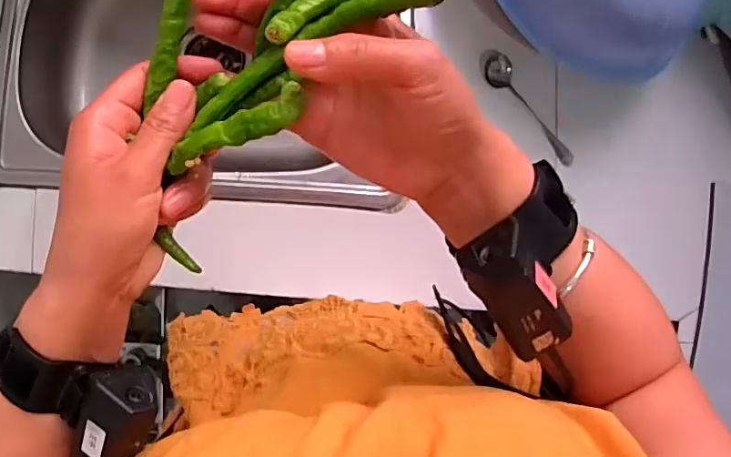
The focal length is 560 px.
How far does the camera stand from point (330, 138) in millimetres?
273

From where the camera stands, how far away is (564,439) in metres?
0.233

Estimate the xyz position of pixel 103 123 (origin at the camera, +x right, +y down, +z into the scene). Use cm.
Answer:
(-12.2, -5.1, 24.1)

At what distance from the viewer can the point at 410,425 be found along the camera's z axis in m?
0.243

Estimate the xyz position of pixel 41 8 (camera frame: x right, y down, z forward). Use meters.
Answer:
(-0.410, -0.301, 0.606)

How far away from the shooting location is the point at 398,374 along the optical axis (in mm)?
363

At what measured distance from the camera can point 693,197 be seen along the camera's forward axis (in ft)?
2.190

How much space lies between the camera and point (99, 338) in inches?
9.86

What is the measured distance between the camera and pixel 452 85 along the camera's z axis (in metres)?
0.233

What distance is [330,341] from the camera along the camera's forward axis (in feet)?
1.301

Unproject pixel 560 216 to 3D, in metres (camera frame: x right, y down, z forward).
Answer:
(0.101, -0.007, 0.276)

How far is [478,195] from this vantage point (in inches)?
10.58

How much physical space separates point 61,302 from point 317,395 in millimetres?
169
